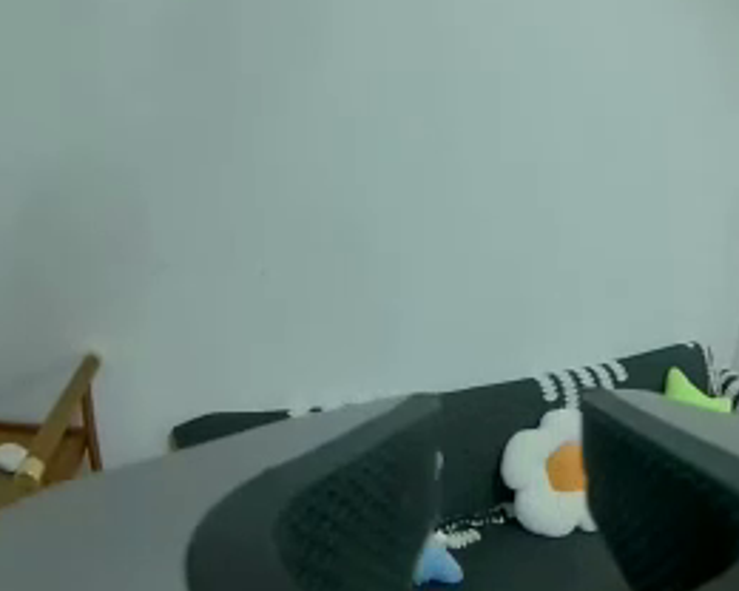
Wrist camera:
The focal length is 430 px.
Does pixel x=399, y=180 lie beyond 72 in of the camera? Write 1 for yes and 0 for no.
0
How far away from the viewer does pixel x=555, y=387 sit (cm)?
102.3 cm.
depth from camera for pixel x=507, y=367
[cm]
102.5 cm.
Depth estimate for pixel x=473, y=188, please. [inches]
34.6 in.
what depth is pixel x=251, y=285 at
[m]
0.821 m.
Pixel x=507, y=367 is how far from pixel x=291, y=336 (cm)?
51.2 cm.
